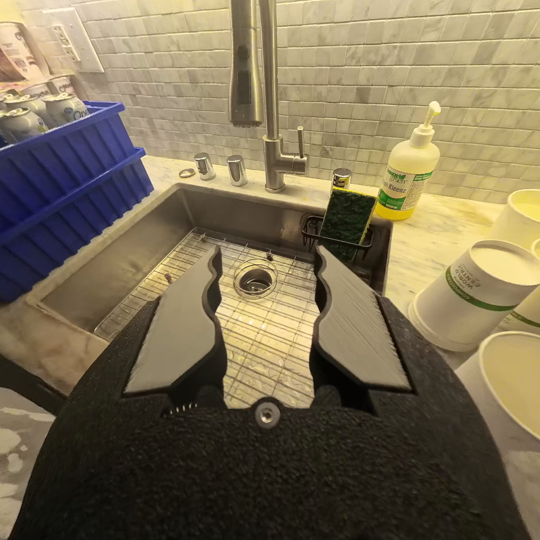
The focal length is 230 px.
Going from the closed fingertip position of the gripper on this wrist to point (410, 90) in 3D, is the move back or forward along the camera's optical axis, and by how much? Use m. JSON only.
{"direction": "forward", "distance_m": 0.256}

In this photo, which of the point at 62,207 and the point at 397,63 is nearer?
the point at 397,63

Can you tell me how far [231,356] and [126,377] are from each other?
450 millimetres

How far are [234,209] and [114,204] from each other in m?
0.282

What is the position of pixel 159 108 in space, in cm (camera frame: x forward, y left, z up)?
(62.9, 30.7, 44.9)

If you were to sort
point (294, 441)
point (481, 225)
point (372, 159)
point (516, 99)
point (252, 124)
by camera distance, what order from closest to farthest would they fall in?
point (294, 441)
point (252, 124)
point (516, 99)
point (481, 225)
point (372, 159)

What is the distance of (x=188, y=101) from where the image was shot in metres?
0.584

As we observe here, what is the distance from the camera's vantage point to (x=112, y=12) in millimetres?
505

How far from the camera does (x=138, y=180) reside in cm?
56.1

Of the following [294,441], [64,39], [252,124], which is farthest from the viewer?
[64,39]

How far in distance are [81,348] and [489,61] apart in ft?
2.471

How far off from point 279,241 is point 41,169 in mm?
504

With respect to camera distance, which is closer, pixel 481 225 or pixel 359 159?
pixel 481 225

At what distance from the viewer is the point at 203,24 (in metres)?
0.457

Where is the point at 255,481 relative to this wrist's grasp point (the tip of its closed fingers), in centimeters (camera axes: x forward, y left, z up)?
(-11.0, 0.3, -5.4)

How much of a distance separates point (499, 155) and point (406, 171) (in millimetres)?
198

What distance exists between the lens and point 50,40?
605mm

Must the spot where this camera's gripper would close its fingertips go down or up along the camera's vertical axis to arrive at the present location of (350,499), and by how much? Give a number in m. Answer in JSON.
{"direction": "down", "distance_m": 0.055}

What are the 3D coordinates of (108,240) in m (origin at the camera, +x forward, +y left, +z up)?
(0.504, 0.359, 0.066)

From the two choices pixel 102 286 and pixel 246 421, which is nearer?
pixel 246 421

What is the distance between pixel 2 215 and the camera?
1.156ft

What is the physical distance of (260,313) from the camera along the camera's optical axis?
0.549 meters

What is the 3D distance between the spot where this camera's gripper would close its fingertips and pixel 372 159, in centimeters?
49.0

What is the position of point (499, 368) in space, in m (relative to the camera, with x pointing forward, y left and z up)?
(0.210, -0.213, -0.092)

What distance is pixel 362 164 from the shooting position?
53.0cm

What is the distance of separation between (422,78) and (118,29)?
0.669 metres

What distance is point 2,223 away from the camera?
355mm
